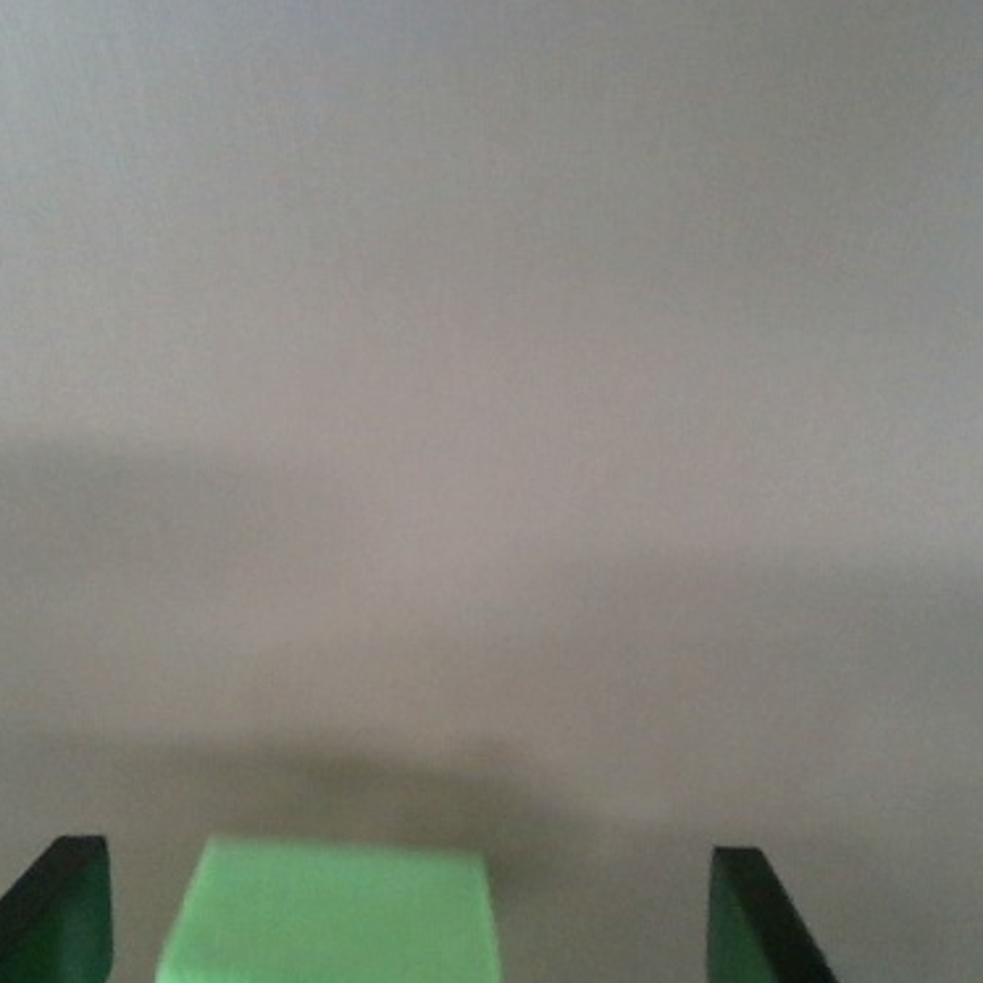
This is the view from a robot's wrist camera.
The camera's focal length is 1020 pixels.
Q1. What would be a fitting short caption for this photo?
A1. Green block between gripper fingers

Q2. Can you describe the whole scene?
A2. A bright green block sits at the bottom of the view, between two dark gripper fingers with green inner faces. The rest of the picture is a plain, blurry grey-beige surface with soft shadows.

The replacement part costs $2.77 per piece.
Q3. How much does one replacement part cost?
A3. One replacement part costs $2.77.

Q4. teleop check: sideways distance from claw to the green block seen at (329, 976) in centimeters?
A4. left 1.2 cm

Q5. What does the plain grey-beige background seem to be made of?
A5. It is a smooth, blurry surface whose material can't be told for sure from the photo.

